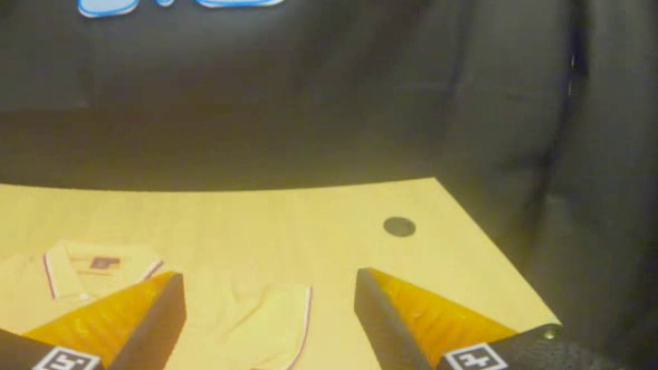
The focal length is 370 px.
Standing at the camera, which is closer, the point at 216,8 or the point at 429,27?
the point at 216,8

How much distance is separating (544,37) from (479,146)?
12.04 inches

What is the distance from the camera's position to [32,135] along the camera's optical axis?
498mm

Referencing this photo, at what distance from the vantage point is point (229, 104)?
22.07 inches

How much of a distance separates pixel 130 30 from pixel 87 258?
0.414 metres

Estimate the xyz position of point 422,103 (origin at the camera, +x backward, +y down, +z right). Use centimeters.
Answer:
(-63.8, -16.5, 18.0)

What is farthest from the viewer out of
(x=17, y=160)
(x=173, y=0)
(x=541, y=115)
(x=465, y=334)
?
(x=541, y=115)

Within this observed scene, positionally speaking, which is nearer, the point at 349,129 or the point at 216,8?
the point at 216,8

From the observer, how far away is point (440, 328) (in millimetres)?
106

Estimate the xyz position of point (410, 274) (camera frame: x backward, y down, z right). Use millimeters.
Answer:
(-469, 140, 113)

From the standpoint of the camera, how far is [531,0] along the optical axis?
56.0 cm

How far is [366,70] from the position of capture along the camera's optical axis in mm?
584

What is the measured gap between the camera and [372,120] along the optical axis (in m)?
0.636

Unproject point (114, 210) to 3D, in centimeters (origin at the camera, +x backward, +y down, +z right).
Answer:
(-54.4, 6.6, -36.8)

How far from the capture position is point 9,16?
0.371 metres

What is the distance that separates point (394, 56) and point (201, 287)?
1.690 feet

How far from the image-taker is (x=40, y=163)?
1.748 feet

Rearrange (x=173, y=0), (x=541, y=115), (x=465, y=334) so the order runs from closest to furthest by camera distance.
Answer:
1. (x=465, y=334)
2. (x=173, y=0)
3. (x=541, y=115)

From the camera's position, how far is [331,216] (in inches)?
23.21

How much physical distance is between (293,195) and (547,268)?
1.889 ft

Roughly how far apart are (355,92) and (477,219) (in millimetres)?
429

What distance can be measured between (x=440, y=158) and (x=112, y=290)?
63.2 cm
